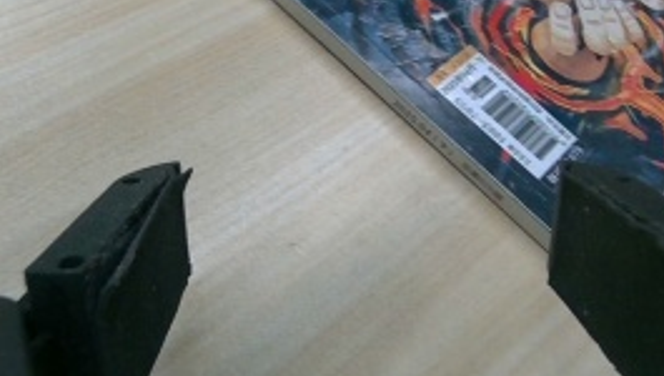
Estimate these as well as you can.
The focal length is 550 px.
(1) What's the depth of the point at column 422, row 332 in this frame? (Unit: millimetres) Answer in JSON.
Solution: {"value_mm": 127}
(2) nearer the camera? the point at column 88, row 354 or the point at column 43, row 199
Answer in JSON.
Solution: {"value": "point at column 88, row 354"}
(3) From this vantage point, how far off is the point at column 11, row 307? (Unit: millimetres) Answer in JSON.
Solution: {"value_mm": 64}
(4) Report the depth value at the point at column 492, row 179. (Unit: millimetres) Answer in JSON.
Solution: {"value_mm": 139}
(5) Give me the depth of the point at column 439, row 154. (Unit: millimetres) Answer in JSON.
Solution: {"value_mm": 149}
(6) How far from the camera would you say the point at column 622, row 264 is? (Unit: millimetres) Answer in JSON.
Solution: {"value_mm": 77}
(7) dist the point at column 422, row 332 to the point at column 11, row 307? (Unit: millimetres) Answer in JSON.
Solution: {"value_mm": 88}
